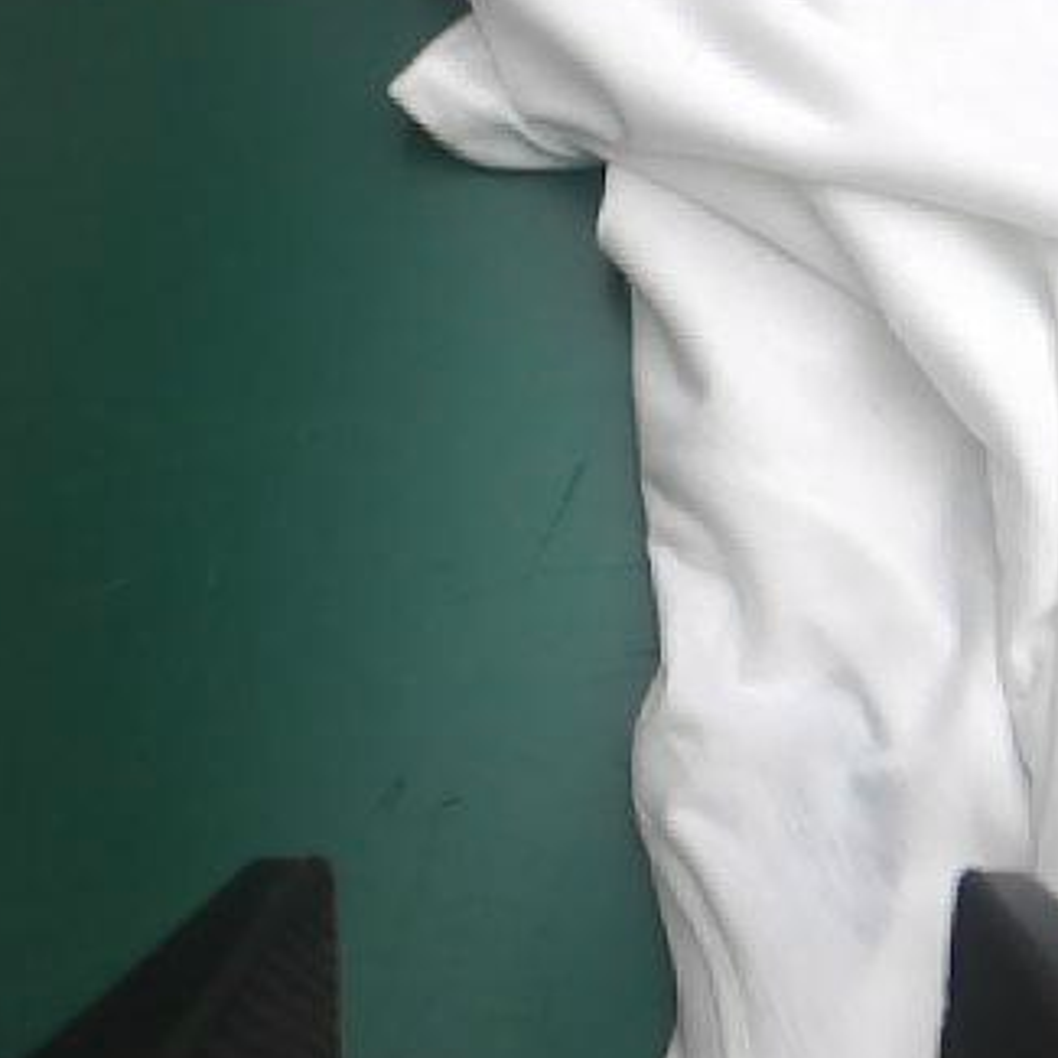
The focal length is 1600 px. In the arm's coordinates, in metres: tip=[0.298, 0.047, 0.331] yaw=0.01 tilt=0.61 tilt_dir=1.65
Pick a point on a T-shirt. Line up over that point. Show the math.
T-shirt: pixel (1049, 278)
Going straight down, the gripper lands at: (665, 968)
Gap right in the picture ≈ 0.086 m
Gap up in the picture ≈ 0.155 m
Picture right, in the arm's axes = (cos(yaw), sin(yaw)) = (cos(0.01), sin(0.01)) = (1.000, 0.010)
Picture up, in the arm's axes = (-sin(yaw), cos(yaw)) = (-0.010, 1.000)
Move = gap right × picture right + gap up × picture up = 0.086 × (1.000, 0.010) + 0.155 × (-0.010, 1.000) = (0.084, 0.156) m
Goal = tip + move = (0.298, 0.047) + (0.084, 0.156) = (0.382, 0.203) m
Length of the move = √(0.084² + 0.156²) = 0.177 m
Lined up to begin with (within 0.02 m)? 0.177 ≥ 0.02, so no
